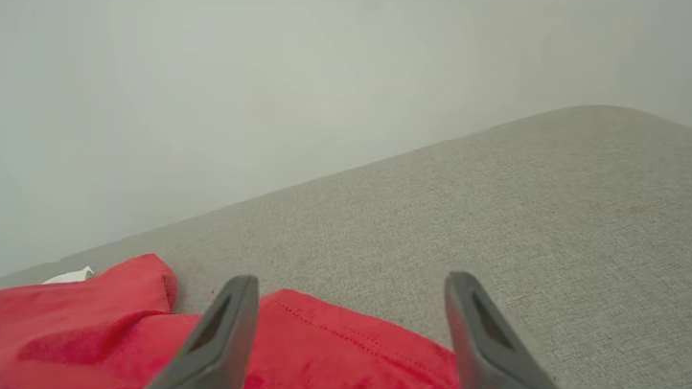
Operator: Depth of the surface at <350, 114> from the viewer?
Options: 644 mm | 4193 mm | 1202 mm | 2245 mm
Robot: 644 mm
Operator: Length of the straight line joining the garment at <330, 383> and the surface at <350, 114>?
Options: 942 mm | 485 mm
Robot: 485 mm
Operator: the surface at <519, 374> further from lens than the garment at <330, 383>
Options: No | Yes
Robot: No
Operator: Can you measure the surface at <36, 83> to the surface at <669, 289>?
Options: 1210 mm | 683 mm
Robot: 683 mm
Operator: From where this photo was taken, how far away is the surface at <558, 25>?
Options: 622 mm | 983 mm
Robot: 622 mm
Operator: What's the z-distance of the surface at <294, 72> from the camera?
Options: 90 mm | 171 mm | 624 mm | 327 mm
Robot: 624 mm
